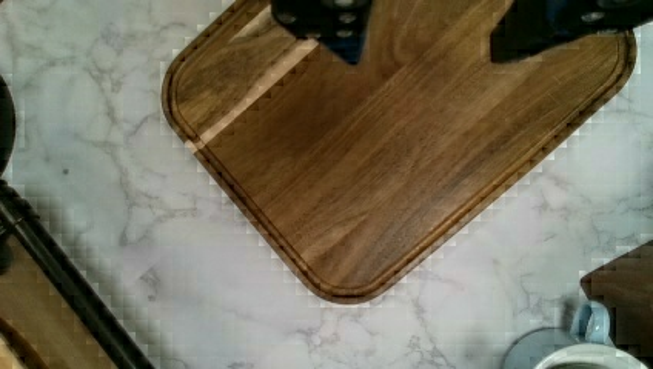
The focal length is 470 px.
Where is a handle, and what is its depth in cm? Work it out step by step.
Position in the image: (590, 326)
Edges: (573, 320), (608, 324)
Span in the image = √((608 - 573)² + (324 - 320)²) = 35 px
Actual span ≈ 3.3 cm
Depth = focal length × actual span / span in the image = 470 × 3.3 / 35 = 44.3 cm
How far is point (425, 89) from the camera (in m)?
0.455
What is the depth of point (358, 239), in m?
0.449
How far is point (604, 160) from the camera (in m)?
0.450
